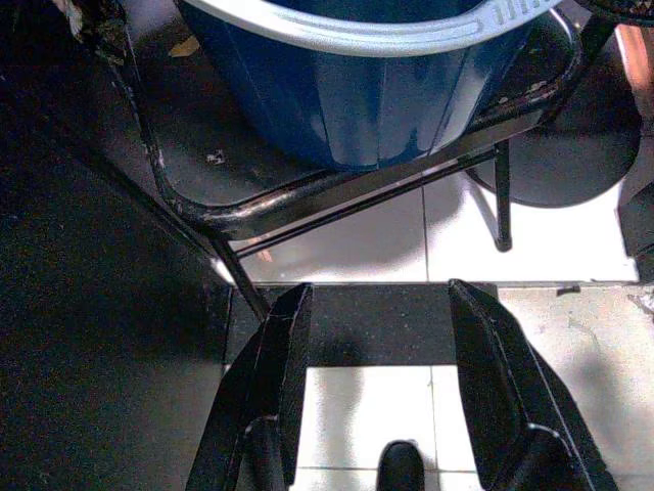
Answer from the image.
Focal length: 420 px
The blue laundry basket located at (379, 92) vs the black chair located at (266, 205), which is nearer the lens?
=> The blue laundry basket.
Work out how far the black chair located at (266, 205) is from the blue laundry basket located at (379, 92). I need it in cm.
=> ~13.0 cm.
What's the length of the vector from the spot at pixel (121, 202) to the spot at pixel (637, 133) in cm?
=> ~82.1 cm.
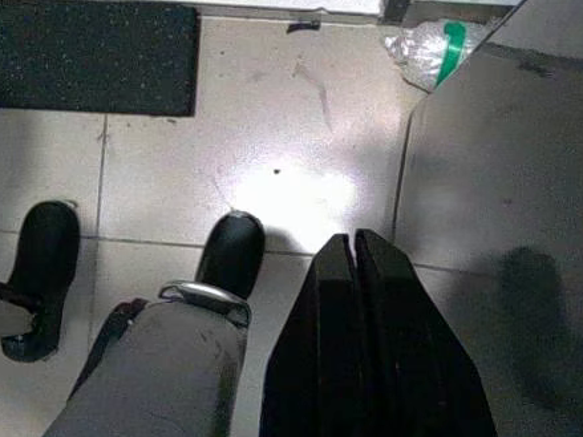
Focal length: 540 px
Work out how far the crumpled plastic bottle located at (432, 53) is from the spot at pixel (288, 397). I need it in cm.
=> ~56.1 cm.
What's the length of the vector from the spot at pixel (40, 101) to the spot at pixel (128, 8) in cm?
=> ~15.0 cm.
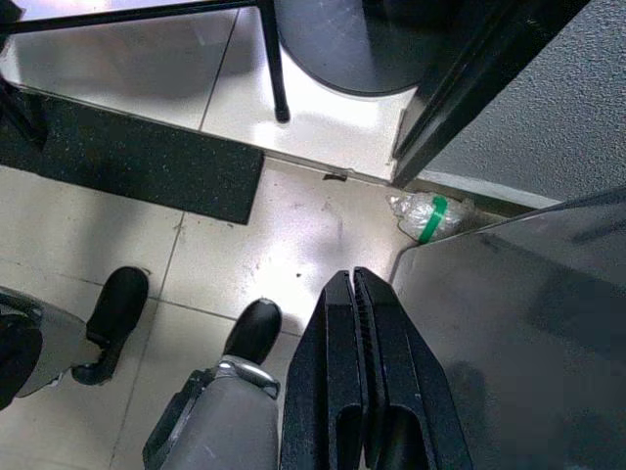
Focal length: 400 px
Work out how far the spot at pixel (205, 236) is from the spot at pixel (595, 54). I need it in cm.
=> ~55.8 cm.
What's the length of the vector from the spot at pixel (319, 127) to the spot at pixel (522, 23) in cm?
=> ~39.8 cm.
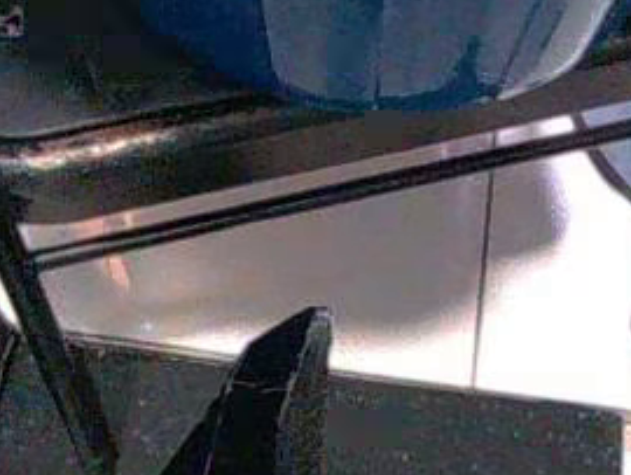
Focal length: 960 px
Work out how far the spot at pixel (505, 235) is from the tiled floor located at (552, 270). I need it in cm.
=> ~4.5 cm.
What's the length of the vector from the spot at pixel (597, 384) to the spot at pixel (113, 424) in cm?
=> ~35.0 cm.
